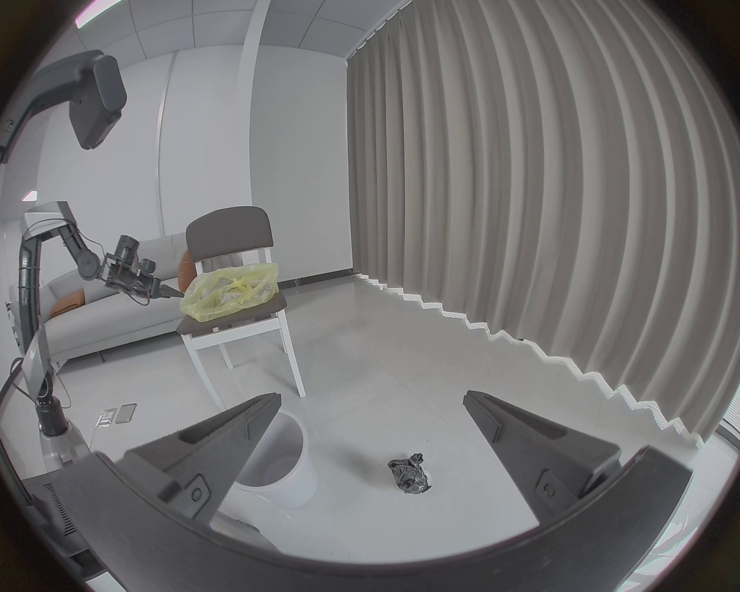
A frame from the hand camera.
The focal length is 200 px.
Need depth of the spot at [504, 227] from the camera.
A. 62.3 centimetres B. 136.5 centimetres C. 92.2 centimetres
C
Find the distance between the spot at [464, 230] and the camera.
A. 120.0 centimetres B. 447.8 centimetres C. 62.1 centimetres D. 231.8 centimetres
A
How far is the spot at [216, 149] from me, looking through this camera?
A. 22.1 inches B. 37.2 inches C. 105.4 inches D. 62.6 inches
B
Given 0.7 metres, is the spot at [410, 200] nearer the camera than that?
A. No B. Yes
A
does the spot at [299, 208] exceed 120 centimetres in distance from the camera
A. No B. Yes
B
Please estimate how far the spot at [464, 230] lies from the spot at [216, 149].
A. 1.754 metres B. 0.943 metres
A
